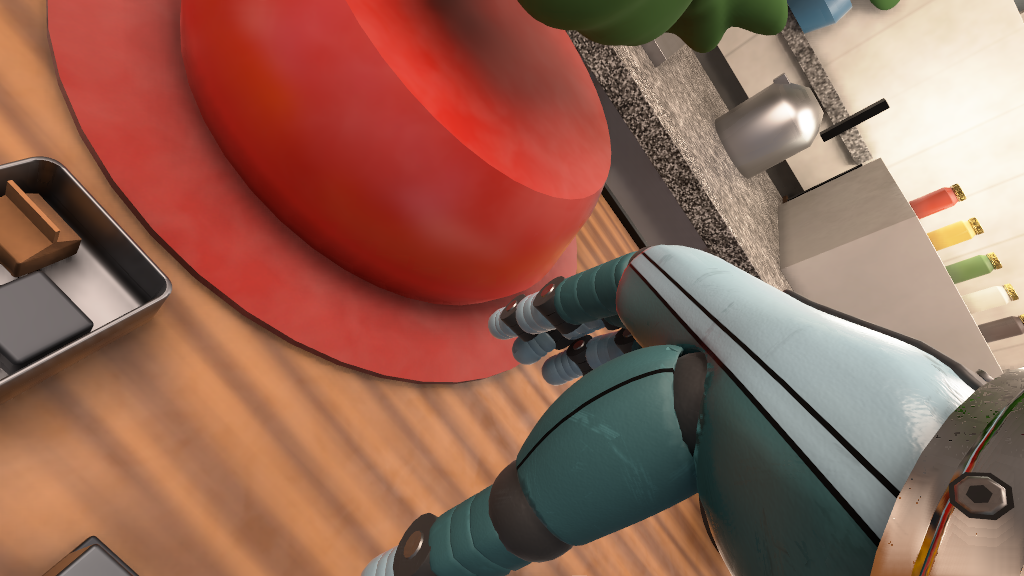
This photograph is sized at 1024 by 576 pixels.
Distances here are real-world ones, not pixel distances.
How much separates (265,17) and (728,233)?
1.313m

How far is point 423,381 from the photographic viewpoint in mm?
437

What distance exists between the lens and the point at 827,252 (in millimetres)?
1546

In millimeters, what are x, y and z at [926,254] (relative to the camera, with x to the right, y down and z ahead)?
(1212, -98, 1439)

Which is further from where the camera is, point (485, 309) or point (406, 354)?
point (485, 309)

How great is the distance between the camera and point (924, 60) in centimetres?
181.6

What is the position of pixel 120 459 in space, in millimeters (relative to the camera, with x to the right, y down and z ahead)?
(-223, 98, 280)

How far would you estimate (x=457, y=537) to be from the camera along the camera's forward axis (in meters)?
0.097

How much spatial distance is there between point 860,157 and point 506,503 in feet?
8.101

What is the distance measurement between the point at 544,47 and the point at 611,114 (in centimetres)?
106.7

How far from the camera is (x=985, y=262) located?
5.183 ft

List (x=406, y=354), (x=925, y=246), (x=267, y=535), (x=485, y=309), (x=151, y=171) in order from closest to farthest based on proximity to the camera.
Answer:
(x=267, y=535) < (x=151, y=171) < (x=406, y=354) < (x=485, y=309) < (x=925, y=246)

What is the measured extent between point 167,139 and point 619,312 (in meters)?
0.388

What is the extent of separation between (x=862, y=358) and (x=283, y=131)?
1.227 feet

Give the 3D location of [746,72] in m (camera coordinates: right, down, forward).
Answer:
(0.981, -0.901, 2.058)

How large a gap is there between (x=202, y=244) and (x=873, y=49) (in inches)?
92.73

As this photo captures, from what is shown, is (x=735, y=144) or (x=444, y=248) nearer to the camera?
(x=444, y=248)

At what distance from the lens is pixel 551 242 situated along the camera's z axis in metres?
0.470

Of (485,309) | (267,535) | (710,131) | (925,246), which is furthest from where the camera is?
(710,131)

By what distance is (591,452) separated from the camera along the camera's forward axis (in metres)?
0.079

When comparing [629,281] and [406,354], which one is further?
[406,354]

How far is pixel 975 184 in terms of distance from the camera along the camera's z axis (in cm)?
193.4

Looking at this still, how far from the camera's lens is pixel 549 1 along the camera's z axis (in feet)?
1.047
